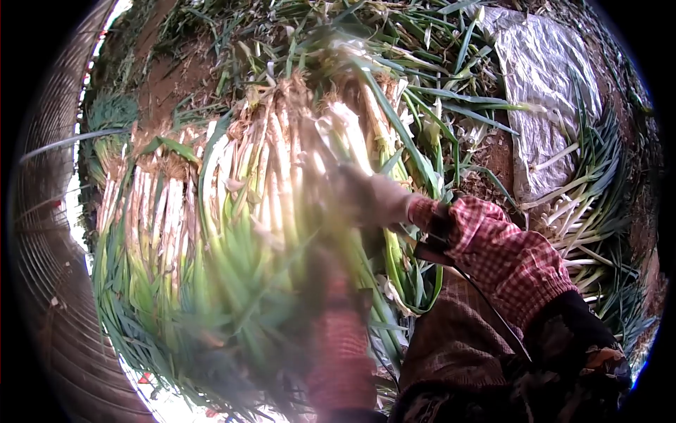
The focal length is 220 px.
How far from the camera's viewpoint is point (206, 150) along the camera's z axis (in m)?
0.450

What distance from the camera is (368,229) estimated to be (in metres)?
0.508

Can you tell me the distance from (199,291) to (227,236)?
0.580 ft

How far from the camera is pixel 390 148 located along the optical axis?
1.643 feet

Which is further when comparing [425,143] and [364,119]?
[425,143]

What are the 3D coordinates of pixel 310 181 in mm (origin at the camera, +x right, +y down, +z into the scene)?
(-84, -104, 507)

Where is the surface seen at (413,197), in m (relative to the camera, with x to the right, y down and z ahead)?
(0.105, -0.043, 0.324)

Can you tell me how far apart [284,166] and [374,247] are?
281mm

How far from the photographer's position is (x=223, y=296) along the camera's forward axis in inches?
17.45

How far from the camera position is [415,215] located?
31.2cm

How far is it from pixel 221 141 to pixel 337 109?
30.2cm

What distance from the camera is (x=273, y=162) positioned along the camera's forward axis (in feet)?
1.553

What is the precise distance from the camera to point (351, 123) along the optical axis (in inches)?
17.14

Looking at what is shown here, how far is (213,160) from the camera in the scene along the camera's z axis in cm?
45.8

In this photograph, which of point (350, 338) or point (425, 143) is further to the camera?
point (425, 143)

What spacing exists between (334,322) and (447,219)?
0.778ft

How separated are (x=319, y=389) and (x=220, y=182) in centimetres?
49.4

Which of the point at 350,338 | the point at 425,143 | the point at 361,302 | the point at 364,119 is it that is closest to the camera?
the point at 350,338

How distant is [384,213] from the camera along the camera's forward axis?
34.5cm

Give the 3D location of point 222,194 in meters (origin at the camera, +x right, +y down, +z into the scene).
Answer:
(-0.301, -0.074, 0.464)

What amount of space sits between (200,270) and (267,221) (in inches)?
9.11

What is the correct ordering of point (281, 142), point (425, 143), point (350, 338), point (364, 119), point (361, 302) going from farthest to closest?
1. point (425, 143)
2. point (364, 119)
3. point (281, 142)
4. point (361, 302)
5. point (350, 338)

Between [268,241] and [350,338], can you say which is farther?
[268,241]
